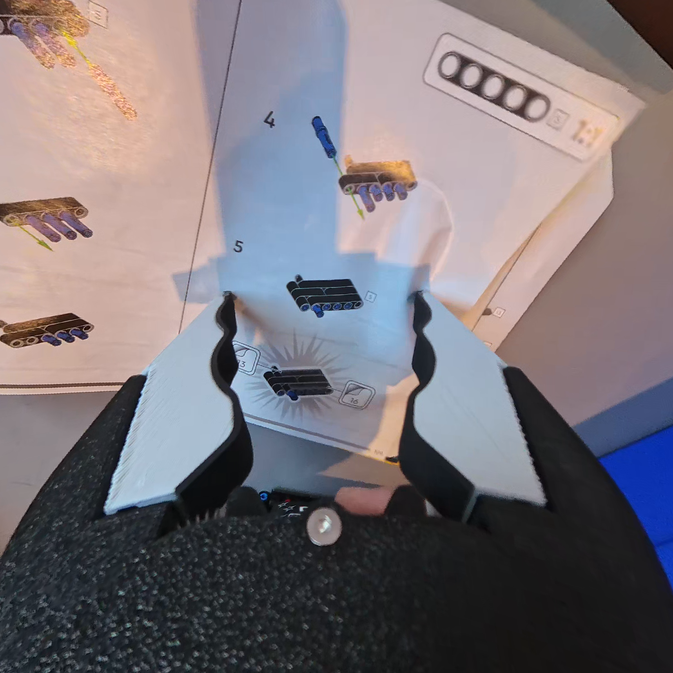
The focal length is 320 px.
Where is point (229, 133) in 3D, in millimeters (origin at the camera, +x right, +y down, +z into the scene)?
(-38, -74, 110)

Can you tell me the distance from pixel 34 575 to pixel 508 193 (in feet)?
0.570

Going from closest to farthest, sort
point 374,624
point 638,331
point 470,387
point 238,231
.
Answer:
point 374,624
point 470,387
point 238,231
point 638,331

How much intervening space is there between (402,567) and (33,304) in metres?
0.154

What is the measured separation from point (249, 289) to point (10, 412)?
16.3 centimetres

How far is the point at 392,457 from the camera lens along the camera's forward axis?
198 millimetres

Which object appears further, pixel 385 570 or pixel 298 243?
pixel 298 243

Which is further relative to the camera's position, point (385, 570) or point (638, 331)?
point (638, 331)

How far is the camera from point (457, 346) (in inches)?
3.98

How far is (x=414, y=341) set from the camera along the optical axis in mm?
162

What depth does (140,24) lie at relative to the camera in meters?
0.086

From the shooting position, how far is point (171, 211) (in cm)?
11.6

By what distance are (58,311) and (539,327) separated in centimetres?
21.7

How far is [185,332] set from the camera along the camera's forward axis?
0.103 m

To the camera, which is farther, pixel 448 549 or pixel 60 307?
pixel 60 307

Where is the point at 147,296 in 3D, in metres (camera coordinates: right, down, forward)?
(-0.080, -0.017, 0.131)

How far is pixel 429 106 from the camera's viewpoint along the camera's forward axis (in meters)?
0.117

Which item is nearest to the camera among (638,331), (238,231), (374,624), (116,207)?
(374,624)

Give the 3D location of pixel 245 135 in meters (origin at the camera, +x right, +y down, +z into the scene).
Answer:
(-0.033, -0.074, 0.113)

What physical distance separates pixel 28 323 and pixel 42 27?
10.0cm

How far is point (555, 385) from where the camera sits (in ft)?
0.582

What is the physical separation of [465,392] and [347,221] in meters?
0.087

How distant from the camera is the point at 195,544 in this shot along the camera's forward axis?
0.164 feet
